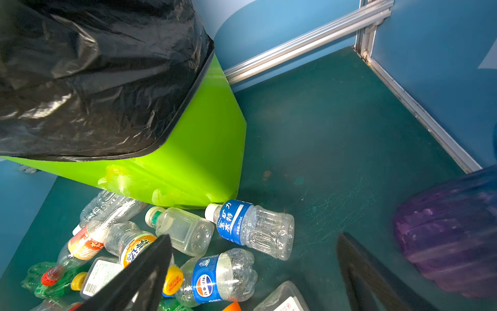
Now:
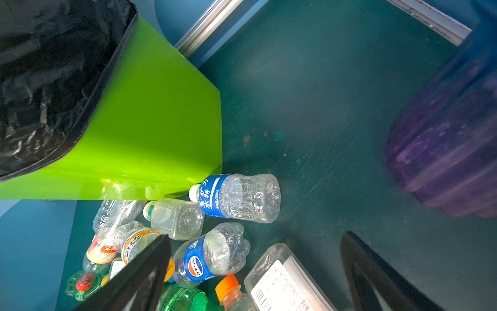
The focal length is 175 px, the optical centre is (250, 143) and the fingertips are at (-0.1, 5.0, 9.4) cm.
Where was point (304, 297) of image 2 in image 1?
out of view
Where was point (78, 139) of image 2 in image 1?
[162, 143]
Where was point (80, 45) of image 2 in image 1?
[186, 71]
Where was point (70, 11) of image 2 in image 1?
[190, 46]
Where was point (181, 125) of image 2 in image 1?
[219, 147]
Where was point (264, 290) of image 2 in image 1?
out of view
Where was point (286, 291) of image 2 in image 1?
out of view
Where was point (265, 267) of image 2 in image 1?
[275, 301]
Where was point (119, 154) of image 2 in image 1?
[178, 163]
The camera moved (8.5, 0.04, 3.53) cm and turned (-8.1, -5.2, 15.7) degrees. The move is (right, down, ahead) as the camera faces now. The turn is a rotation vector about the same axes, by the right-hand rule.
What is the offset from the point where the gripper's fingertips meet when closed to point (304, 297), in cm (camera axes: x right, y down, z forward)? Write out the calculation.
Match in image 1: out of view, so can't triangulate
Depth by eye ≈ 18.2 cm
Right of the camera ≈ 5.7 cm
Down from the camera ≈ 15.1 cm
From the fingertips = (right, down, depth) − fingertips = (5.7, 15.1, 18.2) − (-0.1, 5.0, 9.4) = (5.8, 10.1, 8.8) cm
Between the fingers? no
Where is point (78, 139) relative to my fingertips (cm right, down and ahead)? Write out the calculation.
Match in image 1: (162, 143)
Lens distortion: small
With the camera's turn undone = (162, 143) rotated by (8.1, 5.2, -15.7) degrees = (181, 140)
Disparity in x = 181 − 78 = 103 px
Pixels from centre = 181 − 250 = -69 px
Depth = (focal length × move right − pixels from centre × move ahead) ÷ disparity = (175 × 8.5 − (-69) × 3.53) ÷ 103 = (1487.5 − (-243.57)) ÷ 103 = 1731.07 ÷ 103 = 16.8 cm
Right of the camera = (x − centre x) × depth ÷ focal length = (78 − 250) × 16.8 ÷ 175 = -16.5 cm
Down from the camera = (y − centre y) × depth ÷ focal length = (139 − 143) × 16.8 ÷ 175 = -0.4 cm
From the fingertips = (right, down, depth) − fingertips = (-16.5, -0.4, 16.8) − (-0.1, 5.0, 9.4) = (-16.4, -5.4, 7.4) cm
Between the fingers? no
